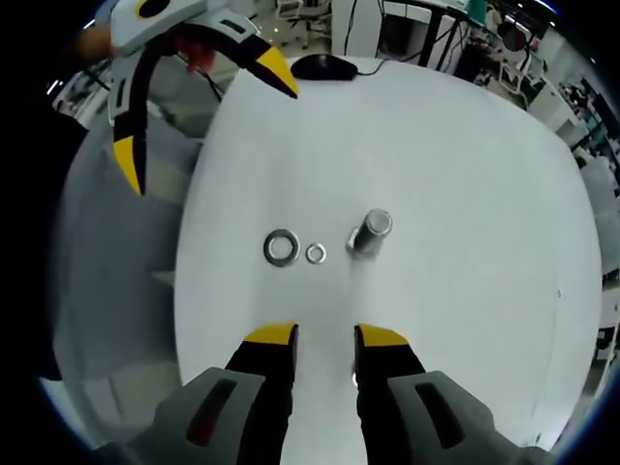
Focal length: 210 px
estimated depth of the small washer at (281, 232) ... 8 inches
